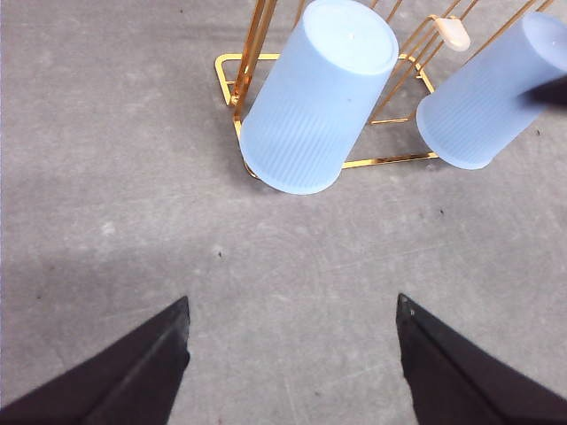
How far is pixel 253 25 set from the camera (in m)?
0.277

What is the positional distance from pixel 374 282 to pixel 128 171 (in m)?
0.214

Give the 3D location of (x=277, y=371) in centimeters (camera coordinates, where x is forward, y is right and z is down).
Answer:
(28.3, -1.2, 11.2)

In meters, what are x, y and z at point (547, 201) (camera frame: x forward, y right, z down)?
(0.435, 0.272, -0.011)

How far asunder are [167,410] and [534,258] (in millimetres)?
397

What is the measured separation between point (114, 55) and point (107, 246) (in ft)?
0.562

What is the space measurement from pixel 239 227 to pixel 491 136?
214mm

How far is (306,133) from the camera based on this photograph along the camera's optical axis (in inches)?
9.63

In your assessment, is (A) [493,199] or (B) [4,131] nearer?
(B) [4,131]

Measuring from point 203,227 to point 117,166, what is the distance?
79mm

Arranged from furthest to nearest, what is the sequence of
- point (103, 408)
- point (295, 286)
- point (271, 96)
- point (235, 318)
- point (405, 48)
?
point (405, 48), point (295, 286), point (235, 318), point (271, 96), point (103, 408)

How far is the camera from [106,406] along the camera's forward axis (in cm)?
7.5

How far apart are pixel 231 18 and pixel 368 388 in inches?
14.13

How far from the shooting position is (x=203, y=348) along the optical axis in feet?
0.900

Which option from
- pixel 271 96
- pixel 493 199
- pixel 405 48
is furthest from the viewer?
pixel 405 48

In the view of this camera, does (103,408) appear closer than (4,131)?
Yes

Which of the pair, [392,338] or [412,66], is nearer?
[392,338]

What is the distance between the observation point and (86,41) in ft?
1.122

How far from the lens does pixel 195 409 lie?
0.259 m

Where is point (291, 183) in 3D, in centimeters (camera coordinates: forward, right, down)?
(28.4, -0.2, -2.0)

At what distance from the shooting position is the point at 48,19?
339 millimetres

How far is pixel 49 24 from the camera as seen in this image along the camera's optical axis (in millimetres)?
337

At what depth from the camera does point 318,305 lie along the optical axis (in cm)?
31.2
